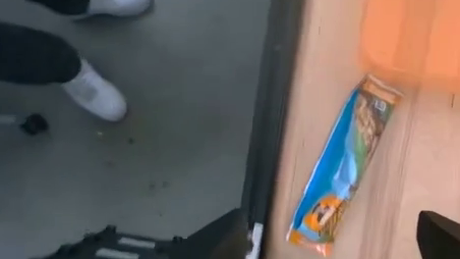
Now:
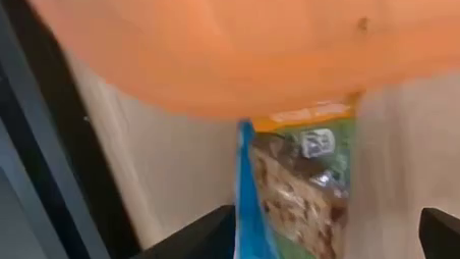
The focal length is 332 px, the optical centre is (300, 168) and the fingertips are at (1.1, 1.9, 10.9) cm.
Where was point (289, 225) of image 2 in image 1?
[361, 126]
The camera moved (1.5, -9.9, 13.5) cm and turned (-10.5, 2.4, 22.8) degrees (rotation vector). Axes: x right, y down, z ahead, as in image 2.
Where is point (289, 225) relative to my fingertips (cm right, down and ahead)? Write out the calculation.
In image 1: (361, 126)
Lens distortion: small
With the camera's turn undone = (361, 126) rotated by (10.5, -2.4, -22.8) degrees = (315, 45)
Shift in y = 45 - 225 = -180 px
Pixels from centre = 45 - 168 = -123 px
Depth = (focal length * move down - pixels from centre * move ahead) / shift = (332 * (-9.9) - (-123) * 13.5) / (-180) = (-3286.8 - (-1660.5)) / (-180) = -1626.3 / (-180) = 9.0 cm
Right of the camera = (x - centre x) * depth / focal length = (289 - 300) * 9.0 / 332 = -0.3 cm
Down from the camera = (y - centre y) * depth / focal length = (225 - 168) * 9.0 / 332 = 1.5 cm
From the fingertips = (right, down, depth) - fingertips = (-0.3, 1.5, 9.0) - (1.1, 1.9, 10.9) = (-1.4, -0.4, -1.9) cm
Is that point where the fingertips would close? yes
